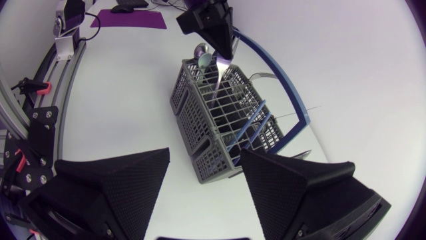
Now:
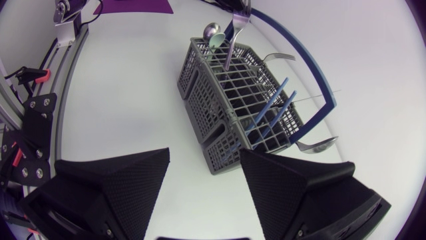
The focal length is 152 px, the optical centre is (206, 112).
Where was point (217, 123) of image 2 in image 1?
[203, 138]
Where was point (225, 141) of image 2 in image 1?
[210, 154]
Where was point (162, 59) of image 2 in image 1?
[155, 75]
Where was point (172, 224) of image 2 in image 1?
[165, 227]
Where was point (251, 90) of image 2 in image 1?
[235, 107]
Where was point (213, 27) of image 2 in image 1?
[204, 48]
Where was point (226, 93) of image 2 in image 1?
[211, 112]
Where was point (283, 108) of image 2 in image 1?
[262, 124]
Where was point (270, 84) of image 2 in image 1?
[255, 101]
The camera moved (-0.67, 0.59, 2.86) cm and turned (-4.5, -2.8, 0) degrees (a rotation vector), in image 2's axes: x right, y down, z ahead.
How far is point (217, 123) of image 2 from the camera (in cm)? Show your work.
Match in image 1: (203, 138)
Lens distortion: small
With the camera's turn undone = (203, 138) rotated by (4.5, 2.8, 0) degrees = (210, 126)
Disparity in x = 210 − 217 = -7 px, too small to triangulate
Estimated depth ≈ 20.9 cm
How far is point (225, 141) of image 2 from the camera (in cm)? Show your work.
Match in image 1: (210, 154)
Lens distortion: small
With the camera's turn undone = (210, 154) rotated by (4.5, 2.8, 0) degrees = (217, 141)
Disparity in x = 217 − 225 = -8 px, too small to triangulate
Estimated depth ≈ 20.3 cm
